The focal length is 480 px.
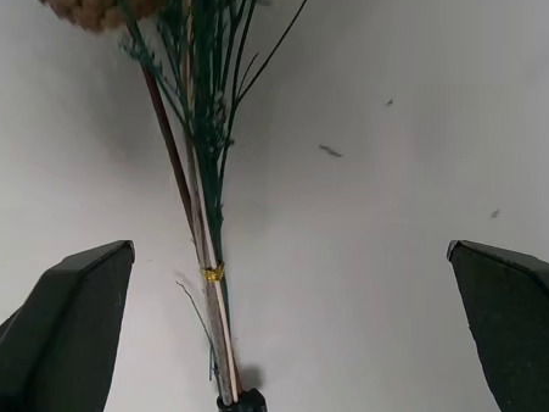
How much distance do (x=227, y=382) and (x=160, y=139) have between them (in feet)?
0.249

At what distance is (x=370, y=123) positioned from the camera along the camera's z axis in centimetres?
13.6

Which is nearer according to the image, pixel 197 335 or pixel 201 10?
pixel 201 10

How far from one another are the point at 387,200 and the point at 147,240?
2.75 inches

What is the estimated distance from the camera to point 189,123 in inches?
4.67

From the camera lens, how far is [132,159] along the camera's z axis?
12.9 centimetres

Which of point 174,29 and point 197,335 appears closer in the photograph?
point 174,29

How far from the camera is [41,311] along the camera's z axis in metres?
0.067

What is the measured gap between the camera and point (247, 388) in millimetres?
153

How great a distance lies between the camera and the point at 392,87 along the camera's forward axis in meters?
0.133

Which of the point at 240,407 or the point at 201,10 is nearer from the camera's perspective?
the point at 201,10

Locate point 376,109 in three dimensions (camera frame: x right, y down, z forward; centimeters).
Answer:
(2.8, -2.6, 13.5)

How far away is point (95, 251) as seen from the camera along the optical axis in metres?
0.093

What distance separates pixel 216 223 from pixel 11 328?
0.233 feet

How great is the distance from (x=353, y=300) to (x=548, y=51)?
0.284 ft

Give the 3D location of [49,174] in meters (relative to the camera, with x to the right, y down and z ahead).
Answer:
(-0.062, -0.009, 0.128)

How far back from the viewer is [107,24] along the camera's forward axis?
0.105 m

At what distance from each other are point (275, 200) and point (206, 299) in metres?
0.035

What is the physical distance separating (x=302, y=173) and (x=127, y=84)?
53mm

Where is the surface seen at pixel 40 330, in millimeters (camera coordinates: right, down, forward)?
(-32, 17, 63)

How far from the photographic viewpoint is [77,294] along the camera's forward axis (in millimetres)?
72
